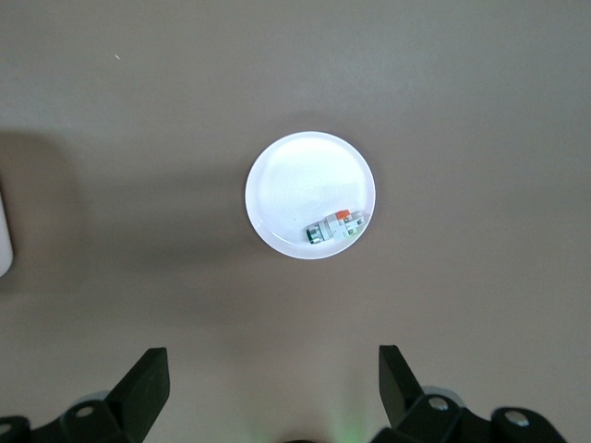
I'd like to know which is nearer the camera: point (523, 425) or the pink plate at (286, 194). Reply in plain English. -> Measured from the camera, the closer of point (523, 425) and the pink plate at (286, 194) is point (523, 425).
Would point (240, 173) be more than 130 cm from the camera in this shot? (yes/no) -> no
